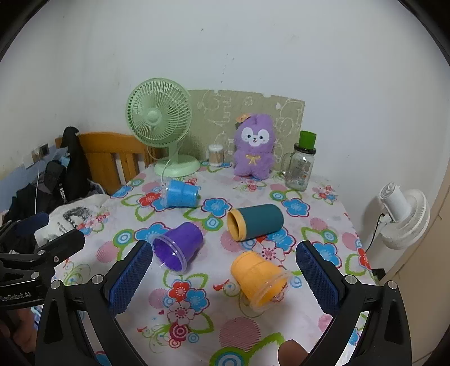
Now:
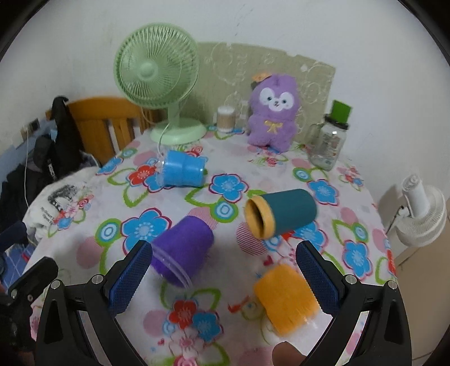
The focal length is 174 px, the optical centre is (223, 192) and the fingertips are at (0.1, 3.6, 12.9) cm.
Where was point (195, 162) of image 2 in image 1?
[190, 188]
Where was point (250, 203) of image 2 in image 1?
[230, 215]
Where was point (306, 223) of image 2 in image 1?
[276, 229]
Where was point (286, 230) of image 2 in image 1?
[259, 235]
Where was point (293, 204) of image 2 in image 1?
[261, 214]
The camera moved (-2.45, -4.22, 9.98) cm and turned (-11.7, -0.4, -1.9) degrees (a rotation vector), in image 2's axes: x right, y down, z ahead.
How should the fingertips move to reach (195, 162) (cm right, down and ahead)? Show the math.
Match in image 1: (190, 188)
Lens distortion: small
Without the rotation = (190, 188) rotated by (11.7, 0.4, 1.9) degrees = (191, 151)
Shift in y = 151 - 162 = -11 px
Pixels from centre = 151 - 192 = -41 px
Depth = (focal length * move down - pixels from centre * move ahead) / shift = (174 * (-4.22) - (-41) * 9.98) / (-11) = (-734.28 - (-409.18)) / (-11) = -325.1 / (-11) = 29.6 cm
Right of the camera ~ -4.9 cm
Down from the camera ~ -5.2 cm
Offset = (right, down, depth) - fingertips = (-4.9, -5.2, 29.6) - (0.1, 3.6, 12.9) = (-5.0, -8.8, 16.7) cm
Is that point where the fingertips would close? no
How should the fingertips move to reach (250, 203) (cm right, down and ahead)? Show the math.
Match in image 1: (230, 215)
Lens distortion: small
Without the rotation = (230, 215) rotated by (11.7, 0.4, 1.9) degrees = (231, 180)
Shift in y = 180 - 203 = -23 px
Pixels from centre = 180 - 192 = -12 px
Depth = (focal length * move down - pixels from centre * move ahead) / shift = (174 * (-4.22) - (-12) * 9.98) / (-23) = (-734.28 - (-119.76)) / (-23) = -614.52 / (-23) = 26.7 cm
Right of the camera = (x - centre x) * depth / focal length = (250 - 223) * 26.7 / 174 = 4.1 cm
Down from the camera = (y - centre y) * depth / focal length = (203 - 192) * 26.7 / 174 = 1.7 cm
Offset = (right, down, depth) - fingertips = (4.1, 1.7, 26.7) - (0.1, 3.6, 12.9) = (4.0, -1.9, 13.8) cm
Is that point where the fingertips would close? no
